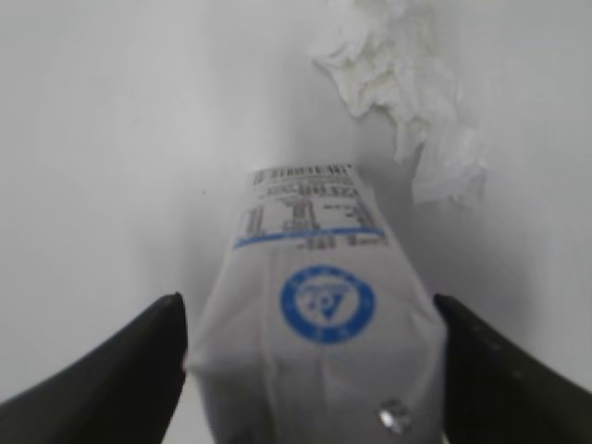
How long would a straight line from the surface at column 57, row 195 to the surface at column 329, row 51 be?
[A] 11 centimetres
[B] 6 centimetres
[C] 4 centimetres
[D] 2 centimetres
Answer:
[A]
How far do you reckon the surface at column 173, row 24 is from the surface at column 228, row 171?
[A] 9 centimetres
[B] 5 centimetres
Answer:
[B]
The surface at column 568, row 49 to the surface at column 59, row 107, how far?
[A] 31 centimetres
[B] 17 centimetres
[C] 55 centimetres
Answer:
[B]
